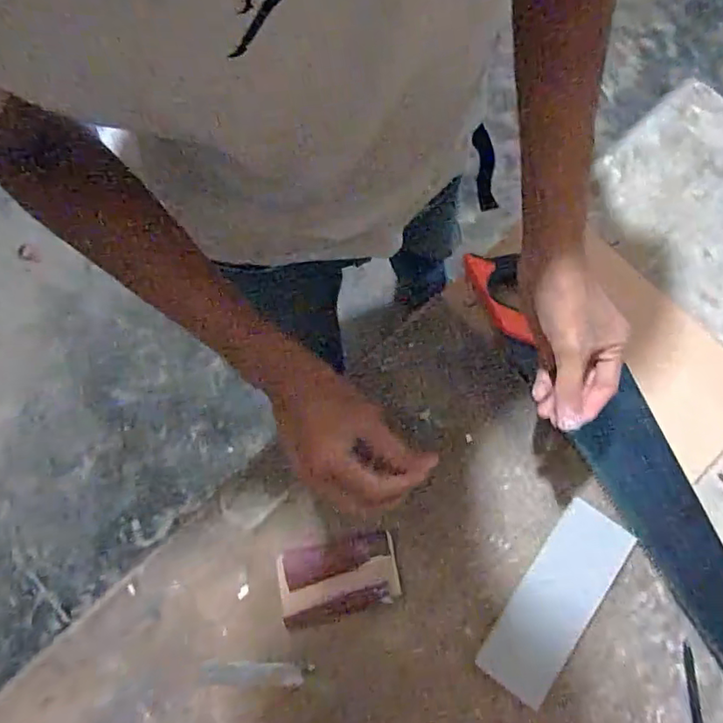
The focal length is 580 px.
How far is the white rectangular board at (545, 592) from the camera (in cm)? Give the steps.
Edges: (606, 515), (504, 687)
Actual size ≈ 17.9 cm
Size in the image = √((606 - 504)² + (687 - 515)²) = 200 px
Depth = focal length × actual size / size in the image = 580 × 17.9 / 200 = 51.9 cm
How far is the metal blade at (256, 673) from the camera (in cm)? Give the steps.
Edges: (200, 672), (308, 675)
Actual size ≈ 9.6 cm
Size in the image = √((308 - 200)² + (675 - 672)²) = 108 px
Depth = focal length × actual size / size in the image = 580 × 9.6 / 108 = 51.6 cm
